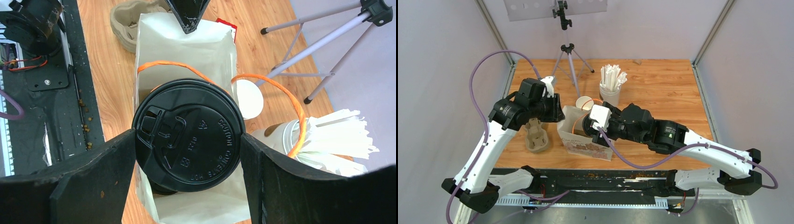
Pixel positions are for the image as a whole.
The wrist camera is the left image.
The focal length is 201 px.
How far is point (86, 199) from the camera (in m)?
0.08
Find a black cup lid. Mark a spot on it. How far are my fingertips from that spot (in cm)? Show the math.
Where the fingertips would meet: pixel (187, 135), depth ~ 14.9 cm
Black cup lid: pixel (188, 135), depth ~ 14.3 cm
Forward = object depth - fingertip depth = 14.3 - 14.9 = -0.6 cm
Right of the fingertips ~ 0.1 cm
Down from the fingertips ~ 0.0 cm
Straight-line distance = sqrt(forward**2 + right**2 + down**2) = sqrt((-0.6)**2 + 0.1**2 + 0.0**2) = 0.6 cm
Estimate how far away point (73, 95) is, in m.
0.41
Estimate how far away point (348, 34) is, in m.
0.60
